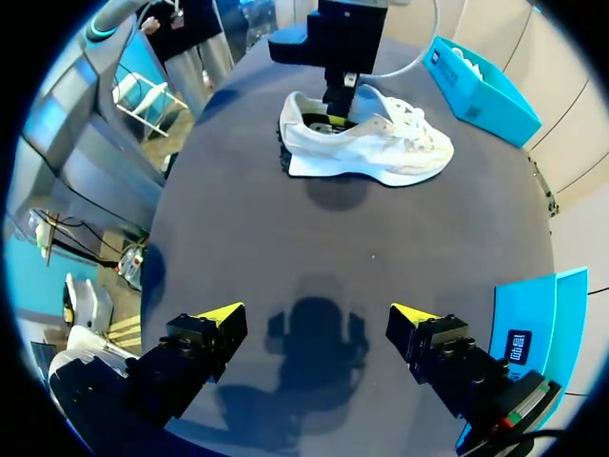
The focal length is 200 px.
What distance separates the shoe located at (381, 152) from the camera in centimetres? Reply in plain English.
The image puts the shoe located at (381, 152) at a depth of 24.7 cm.
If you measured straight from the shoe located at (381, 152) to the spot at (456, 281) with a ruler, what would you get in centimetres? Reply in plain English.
Straight-line distance, the shoe located at (381, 152) to the spot at (456, 281): 22.6 cm.
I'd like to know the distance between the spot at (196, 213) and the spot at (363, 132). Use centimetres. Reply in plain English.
The spot at (196, 213) and the spot at (363, 132) are 28.6 cm apart.
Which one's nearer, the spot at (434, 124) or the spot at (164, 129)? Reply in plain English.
Between the spot at (434, 124) and the spot at (164, 129), the one more in the foreground is the spot at (434, 124).
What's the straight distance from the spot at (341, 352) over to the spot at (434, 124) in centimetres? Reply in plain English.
From the spot at (341, 352) to the spot at (434, 124) it is 48.0 cm.
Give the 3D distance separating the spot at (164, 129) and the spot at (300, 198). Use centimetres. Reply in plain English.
A string stretched from the spot at (164, 129) to the spot at (300, 198) would measure 222.0 cm.
